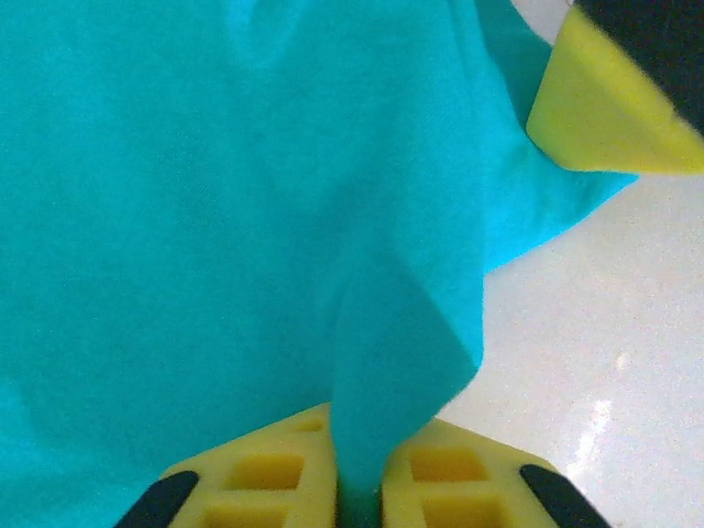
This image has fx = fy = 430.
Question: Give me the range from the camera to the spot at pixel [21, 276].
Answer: 9.8 cm.

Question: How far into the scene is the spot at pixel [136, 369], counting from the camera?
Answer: 9.5 cm.

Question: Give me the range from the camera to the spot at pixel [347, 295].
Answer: 9.3 cm.

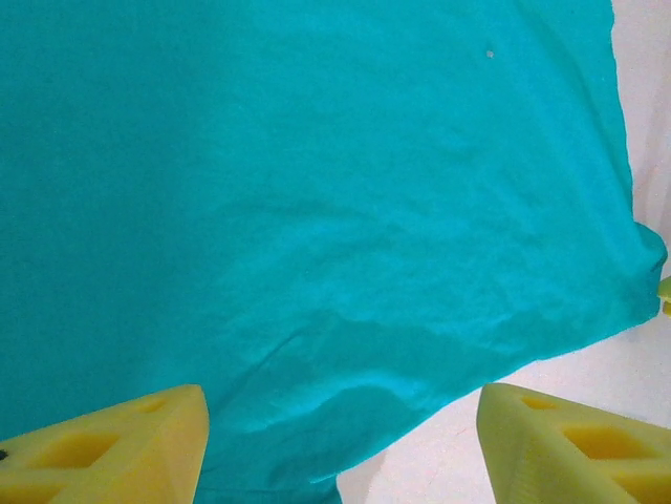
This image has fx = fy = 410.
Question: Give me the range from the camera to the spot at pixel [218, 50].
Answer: 17.4 cm.

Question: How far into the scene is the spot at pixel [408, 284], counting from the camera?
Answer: 22.6 cm.

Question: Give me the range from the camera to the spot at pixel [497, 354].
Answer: 26.5 cm.

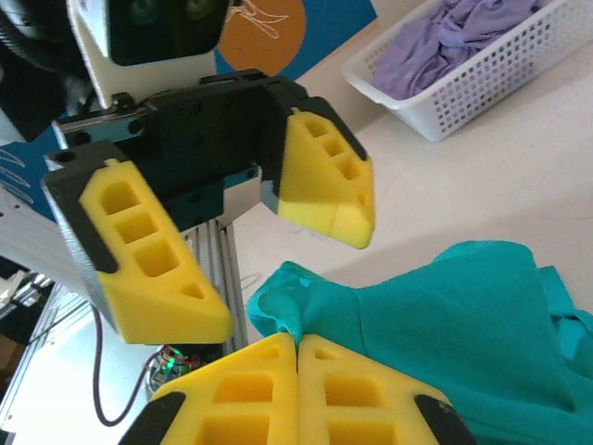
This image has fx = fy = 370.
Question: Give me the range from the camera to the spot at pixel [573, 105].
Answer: 44.5 cm.

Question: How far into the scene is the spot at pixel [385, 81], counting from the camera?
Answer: 58.9 cm.

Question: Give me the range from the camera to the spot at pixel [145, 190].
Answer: 11.4 cm.

